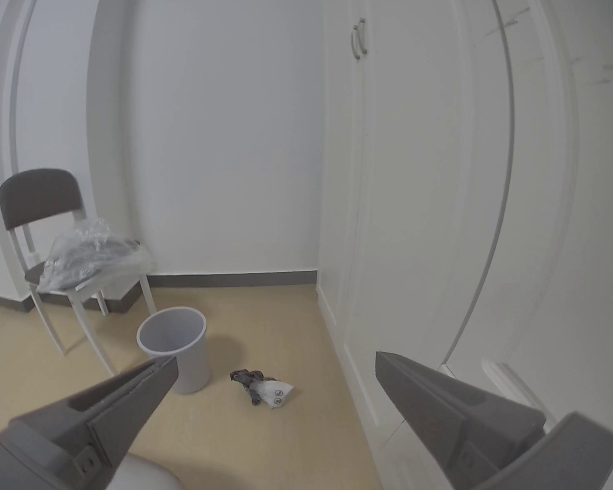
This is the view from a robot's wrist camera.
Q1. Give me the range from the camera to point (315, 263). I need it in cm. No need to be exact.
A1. Roughly 130cm

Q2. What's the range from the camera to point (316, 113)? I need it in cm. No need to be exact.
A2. Roughly 101cm

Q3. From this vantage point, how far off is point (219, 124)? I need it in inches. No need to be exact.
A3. Roughly 37in

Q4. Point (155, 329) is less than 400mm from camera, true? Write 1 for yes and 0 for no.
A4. 0

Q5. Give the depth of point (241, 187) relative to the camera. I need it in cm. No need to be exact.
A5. Roughly 107cm

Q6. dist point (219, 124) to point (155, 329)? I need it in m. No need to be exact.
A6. Roughly 0.97m

